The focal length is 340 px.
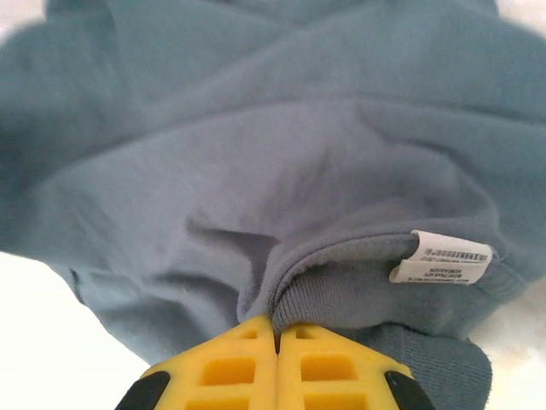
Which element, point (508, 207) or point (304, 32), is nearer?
point (508, 207)

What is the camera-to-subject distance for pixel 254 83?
0.183 meters

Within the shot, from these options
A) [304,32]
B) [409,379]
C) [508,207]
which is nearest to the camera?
[409,379]

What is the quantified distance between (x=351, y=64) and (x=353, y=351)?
15.5 centimetres

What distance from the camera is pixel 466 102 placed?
0.173 m

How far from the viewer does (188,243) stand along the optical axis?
0.554 feet

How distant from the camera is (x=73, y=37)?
204mm

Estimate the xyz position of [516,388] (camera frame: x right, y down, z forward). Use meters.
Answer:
(0.127, 0.094, 0.173)

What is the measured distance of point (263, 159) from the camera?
0.175 meters

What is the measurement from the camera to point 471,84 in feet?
0.570

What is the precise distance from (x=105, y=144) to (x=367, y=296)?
16.7cm

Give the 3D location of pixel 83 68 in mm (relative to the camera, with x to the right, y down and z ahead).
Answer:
(-114, -84, 200)

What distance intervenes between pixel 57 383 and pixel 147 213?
15.5 cm

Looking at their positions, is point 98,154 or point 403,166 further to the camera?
point 98,154

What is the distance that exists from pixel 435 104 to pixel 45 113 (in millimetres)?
220

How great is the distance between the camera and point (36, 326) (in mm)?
245

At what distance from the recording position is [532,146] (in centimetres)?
16.4

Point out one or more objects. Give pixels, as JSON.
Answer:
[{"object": "small pale rectangular label", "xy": [439, 257]}]
